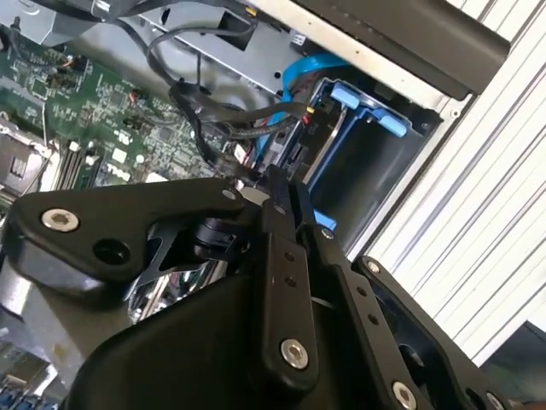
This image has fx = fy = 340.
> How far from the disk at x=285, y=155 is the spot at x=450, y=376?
Approximately 154 millimeters
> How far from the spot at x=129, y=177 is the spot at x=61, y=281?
Approximately 320 millimeters
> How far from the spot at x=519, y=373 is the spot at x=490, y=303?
Approximately 441 millimeters
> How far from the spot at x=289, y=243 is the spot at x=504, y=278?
Approximately 397 millimeters
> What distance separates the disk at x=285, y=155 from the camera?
Approximately 213 millimeters
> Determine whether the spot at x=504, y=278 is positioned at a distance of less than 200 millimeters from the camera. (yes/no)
No
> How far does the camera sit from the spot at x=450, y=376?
Approximately 82 millimeters
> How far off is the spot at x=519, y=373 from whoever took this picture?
Approximately 686 millimeters
